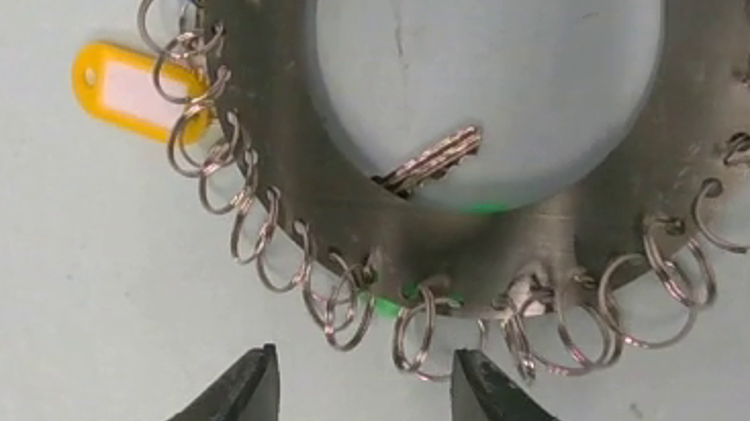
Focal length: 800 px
[request] Swiping the yellow tag at (119, 95) toward the gripper: right or left, from the camera's view?
[reply] Right.
[request] If you covered the right half of this photo with your hand, would most of the yellow tag at (119, 95) still be visible?
[reply] Yes.
